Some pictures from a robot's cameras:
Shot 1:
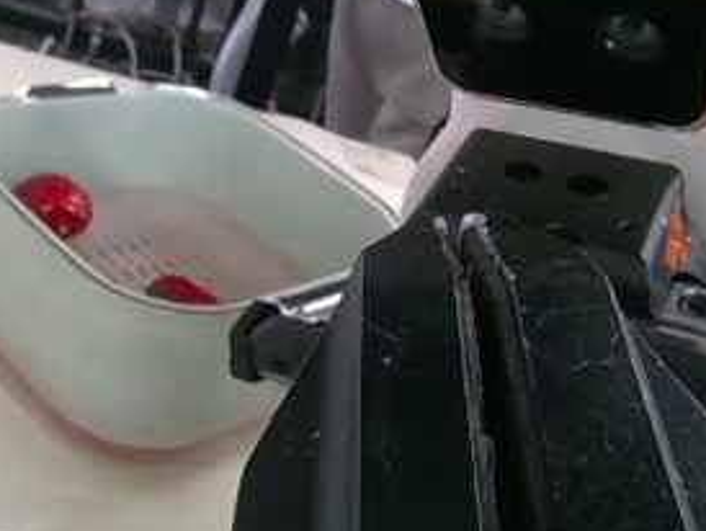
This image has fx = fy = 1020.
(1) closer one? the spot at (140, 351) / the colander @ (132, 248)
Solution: When the spot at (140, 351) and the colander @ (132, 248) are compared by distance to the camera, the closer is the spot at (140, 351).
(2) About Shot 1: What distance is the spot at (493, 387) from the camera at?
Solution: The picture puts the spot at (493, 387) at a depth of 7.0 centimetres.
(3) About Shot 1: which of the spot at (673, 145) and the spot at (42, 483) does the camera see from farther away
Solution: Between the spot at (42, 483) and the spot at (673, 145), the one that lies farther from the camera is the spot at (42, 483).
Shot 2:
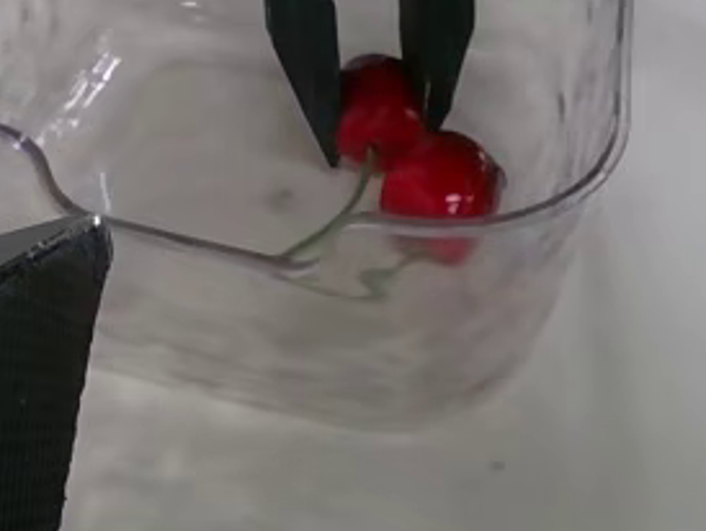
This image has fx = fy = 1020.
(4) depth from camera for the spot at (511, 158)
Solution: The camera is separated from the spot at (511, 158) by 28.6 centimetres.
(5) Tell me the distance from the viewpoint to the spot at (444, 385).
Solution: The spot at (444, 385) is at a depth of 23.3 centimetres.
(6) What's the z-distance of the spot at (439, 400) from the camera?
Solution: The spot at (439, 400) has a depth from the camera of 23.1 centimetres.
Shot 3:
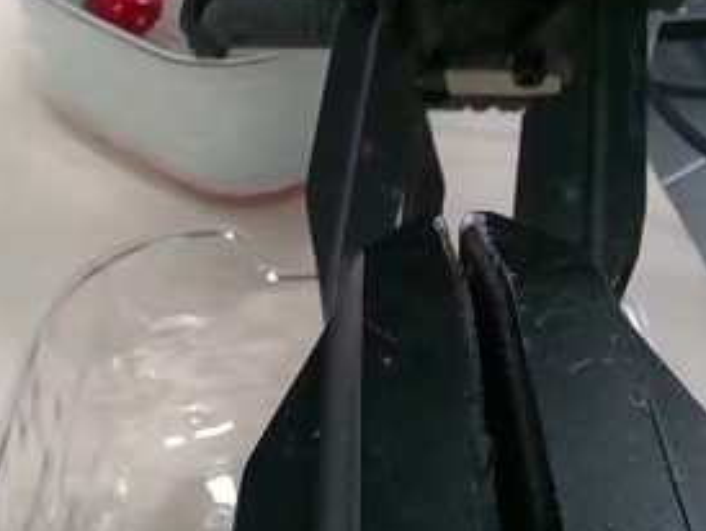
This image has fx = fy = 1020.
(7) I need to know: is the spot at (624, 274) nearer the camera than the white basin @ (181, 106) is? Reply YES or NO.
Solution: YES
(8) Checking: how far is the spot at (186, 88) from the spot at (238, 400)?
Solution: The segment joining the spot at (186, 88) and the spot at (238, 400) has a length of 10.6 centimetres.
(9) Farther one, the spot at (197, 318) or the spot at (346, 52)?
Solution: Comparing the spot at (346, 52) and the spot at (197, 318), the more distant object is the spot at (197, 318).
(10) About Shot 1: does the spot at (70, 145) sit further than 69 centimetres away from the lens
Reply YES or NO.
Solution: NO
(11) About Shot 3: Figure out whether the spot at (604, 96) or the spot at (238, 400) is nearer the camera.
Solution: Comparing how far the spot at (238, 400) and the spot at (604, 96) are from the camera, the nearer is the spot at (604, 96).
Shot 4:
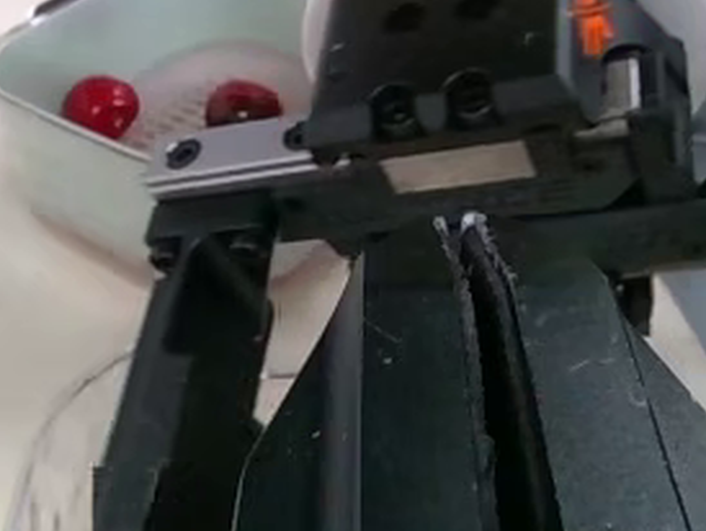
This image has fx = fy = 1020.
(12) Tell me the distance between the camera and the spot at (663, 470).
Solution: The camera depth at the spot at (663, 470) is 6.5 centimetres.
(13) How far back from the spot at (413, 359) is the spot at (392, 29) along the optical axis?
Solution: The extra depth of the spot at (392, 29) over the spot at (413, 359) is 6.2 centimetres.
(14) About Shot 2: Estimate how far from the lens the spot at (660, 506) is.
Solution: The camera is separated from the spot at (660, 506) by 22.0 centimetres.
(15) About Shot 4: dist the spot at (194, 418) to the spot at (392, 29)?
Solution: The spot at (392, 29) lies at a distance from the spot at (194, 418) of about 5.6 centimetres.
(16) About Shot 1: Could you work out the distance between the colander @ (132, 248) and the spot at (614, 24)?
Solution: The 3D distance between the colander @ (132, 248) and the spot at (614, 24) comes to 33.8 centimetres.
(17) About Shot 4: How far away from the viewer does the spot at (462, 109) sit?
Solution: The spot at (462, 109) sits 12.4 centimetres from the camera.
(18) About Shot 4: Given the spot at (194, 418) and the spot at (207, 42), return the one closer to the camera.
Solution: Depth-wise, of the spot at (194, 418) and the spot at (207, 42), the nearer is the spot at (194, 418).
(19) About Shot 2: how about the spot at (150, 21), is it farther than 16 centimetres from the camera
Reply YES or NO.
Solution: YES
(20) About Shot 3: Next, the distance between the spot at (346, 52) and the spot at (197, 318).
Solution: The distance separating the spot at (346, 52) and the spot at (197, 318) is roughly 20.8 centimetres.
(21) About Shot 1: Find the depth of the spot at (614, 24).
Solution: The spot at (614, 24) has a depth from the camera of 13.7 centimetres.
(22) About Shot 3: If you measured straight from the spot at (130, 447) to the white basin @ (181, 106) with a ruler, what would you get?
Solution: The straight-line distance between the spot at (130, 447) and the white basin @ (181, 106) is 11.6 centimetres.
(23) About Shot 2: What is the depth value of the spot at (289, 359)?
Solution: Looking through the camera, the spot at (289, 359) is about 23.4 centimetres away.
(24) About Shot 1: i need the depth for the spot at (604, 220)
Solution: The camera is separated from the spot at (604, 220) by 14.7 centimetres.
